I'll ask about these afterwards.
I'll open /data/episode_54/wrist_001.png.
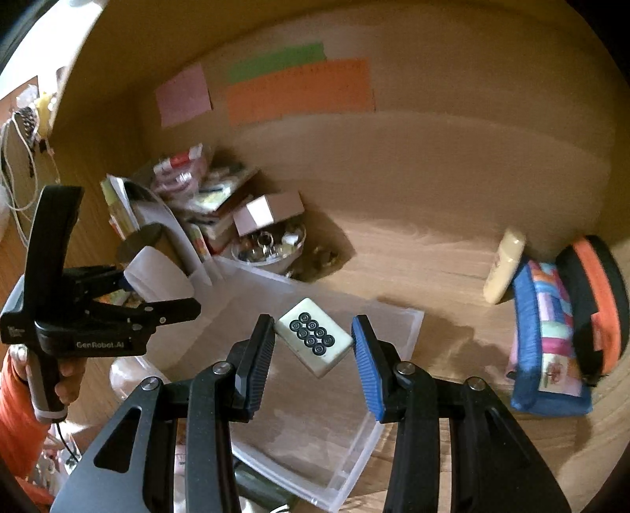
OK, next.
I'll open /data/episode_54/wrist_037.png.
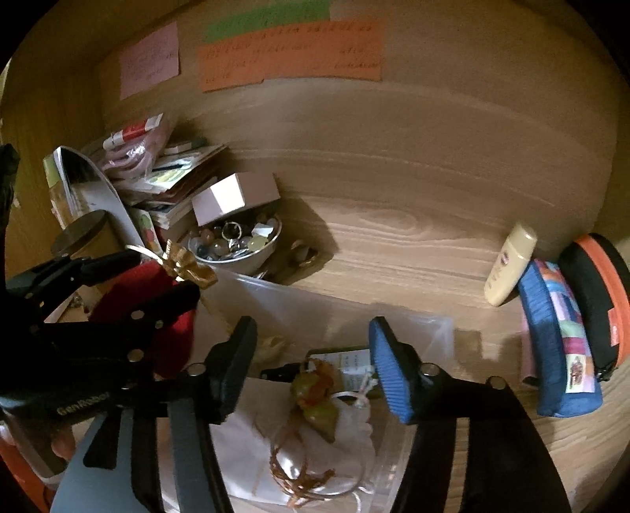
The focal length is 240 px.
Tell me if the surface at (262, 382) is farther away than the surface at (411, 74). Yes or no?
no
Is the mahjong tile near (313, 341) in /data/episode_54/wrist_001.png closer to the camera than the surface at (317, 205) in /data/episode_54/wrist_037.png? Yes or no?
yes
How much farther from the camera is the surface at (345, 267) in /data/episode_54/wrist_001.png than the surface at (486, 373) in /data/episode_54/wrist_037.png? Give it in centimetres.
18.0 centimetres
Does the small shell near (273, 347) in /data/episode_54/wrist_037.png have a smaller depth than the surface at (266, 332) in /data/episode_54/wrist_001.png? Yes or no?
no
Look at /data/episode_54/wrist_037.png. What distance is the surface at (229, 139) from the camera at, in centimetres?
25.0 centimetres
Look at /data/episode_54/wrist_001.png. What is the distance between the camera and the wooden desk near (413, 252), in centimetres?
31.1 centimetres
